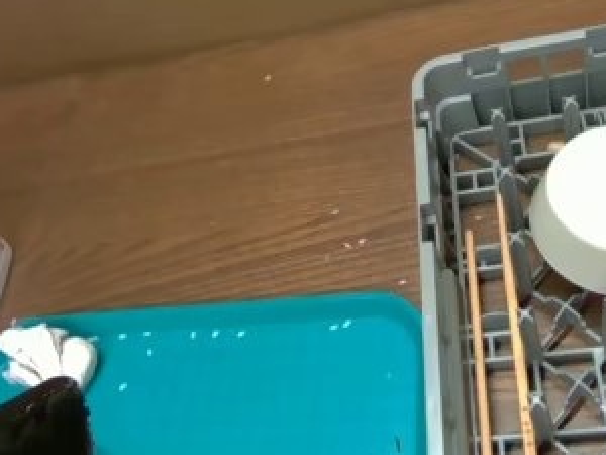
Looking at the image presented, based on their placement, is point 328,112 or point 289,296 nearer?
point 289,296

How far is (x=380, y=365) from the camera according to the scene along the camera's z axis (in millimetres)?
500

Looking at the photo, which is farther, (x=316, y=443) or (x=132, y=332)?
(x=132, y=332)

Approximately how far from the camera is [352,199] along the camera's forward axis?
23.25 inches

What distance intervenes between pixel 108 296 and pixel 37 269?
0.098 meters

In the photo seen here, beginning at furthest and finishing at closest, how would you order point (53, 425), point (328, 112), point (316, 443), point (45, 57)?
point (45, 57) → point (328, 112) → point (316, 443) → point (53, 425)

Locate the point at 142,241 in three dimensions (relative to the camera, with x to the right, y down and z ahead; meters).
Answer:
(-0.150, 0.012, 0.658)

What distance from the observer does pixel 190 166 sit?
0.687m

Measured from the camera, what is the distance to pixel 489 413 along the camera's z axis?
446 millimetres

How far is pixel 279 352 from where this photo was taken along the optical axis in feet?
1.766

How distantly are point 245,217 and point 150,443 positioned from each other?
0.205 m

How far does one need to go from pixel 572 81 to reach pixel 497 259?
0.156 meters

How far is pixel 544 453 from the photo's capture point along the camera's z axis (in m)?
0.421

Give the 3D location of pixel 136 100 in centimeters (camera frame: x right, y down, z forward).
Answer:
(-18.7, -14.7, 77.4)

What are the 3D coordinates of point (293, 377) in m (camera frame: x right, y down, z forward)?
(-0.005, 0.114, 0.522)

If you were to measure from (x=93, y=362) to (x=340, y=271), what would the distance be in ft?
0.715

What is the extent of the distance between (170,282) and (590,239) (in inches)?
14.88

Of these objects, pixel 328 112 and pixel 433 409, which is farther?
pixel 328 112

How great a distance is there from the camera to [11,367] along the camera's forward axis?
0.578 m

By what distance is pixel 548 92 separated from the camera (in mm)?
509

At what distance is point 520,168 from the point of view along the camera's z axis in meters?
0.525

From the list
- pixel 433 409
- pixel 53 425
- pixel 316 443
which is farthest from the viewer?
pixel 316 443

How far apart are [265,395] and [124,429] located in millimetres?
120
